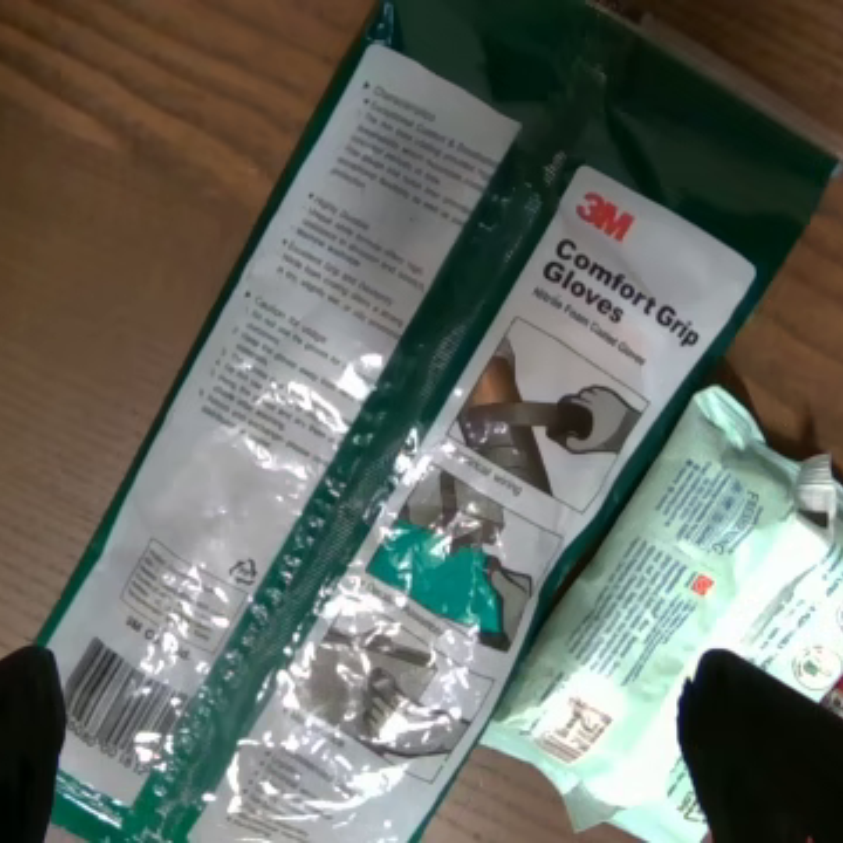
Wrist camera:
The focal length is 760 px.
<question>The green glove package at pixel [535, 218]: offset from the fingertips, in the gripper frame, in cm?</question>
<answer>right by 4.7 cm, up by 3.0 cm, forward by 14.3 cm</answer>
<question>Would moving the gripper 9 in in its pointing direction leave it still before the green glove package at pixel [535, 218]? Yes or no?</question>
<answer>no</answer>
